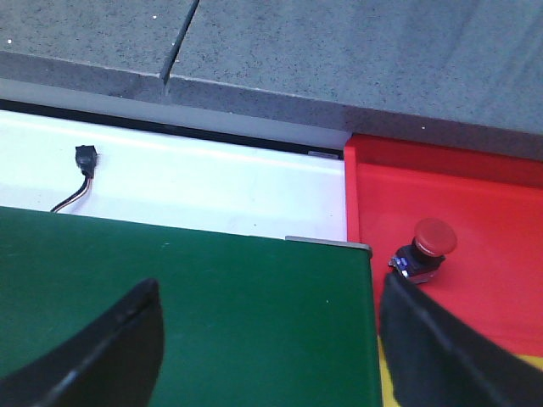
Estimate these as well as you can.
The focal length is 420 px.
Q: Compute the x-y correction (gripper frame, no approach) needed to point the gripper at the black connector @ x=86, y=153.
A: left by 21.0 centimetres, then down by 5.2 centimetres
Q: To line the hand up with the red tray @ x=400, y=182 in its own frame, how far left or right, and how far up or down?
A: right by 15.6 centimetres, then down by 9.7 centimetres
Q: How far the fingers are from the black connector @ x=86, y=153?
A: about 41.8 centimetres
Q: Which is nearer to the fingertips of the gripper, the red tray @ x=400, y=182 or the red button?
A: the red button
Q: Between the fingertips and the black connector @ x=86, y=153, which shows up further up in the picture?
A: the black connector @ x=86, y=153
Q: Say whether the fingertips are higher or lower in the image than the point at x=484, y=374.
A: higher
